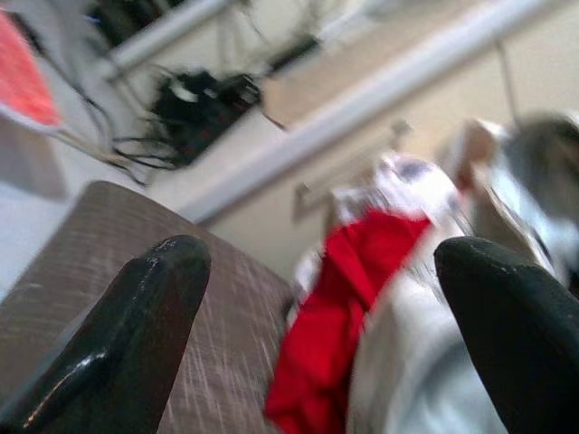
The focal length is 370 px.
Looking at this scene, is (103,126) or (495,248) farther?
(103,126)

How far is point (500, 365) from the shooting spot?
0.07m

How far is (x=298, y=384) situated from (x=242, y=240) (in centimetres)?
29.9

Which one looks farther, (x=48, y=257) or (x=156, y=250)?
(x=48, y=257)

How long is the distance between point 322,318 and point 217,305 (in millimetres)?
120

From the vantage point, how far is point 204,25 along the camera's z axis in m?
0.86

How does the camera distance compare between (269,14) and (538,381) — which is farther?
(269,14)

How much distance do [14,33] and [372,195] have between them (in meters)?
0.44

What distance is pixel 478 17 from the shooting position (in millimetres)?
524

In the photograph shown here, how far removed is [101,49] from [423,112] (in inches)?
29.42

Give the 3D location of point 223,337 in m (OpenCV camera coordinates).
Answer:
(-0.067, 0.119, 0.362)

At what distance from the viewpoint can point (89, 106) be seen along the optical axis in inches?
25.79

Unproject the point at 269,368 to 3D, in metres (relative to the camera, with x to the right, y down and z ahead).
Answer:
(-0.023, 0.155, 0.376)

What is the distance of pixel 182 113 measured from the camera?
800 millimetres

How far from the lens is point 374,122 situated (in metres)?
0.56

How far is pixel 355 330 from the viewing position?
32.9 cm

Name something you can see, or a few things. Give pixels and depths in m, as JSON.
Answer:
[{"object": "red garment", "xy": [352, 298], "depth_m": 0.352}]

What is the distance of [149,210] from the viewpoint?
463mm
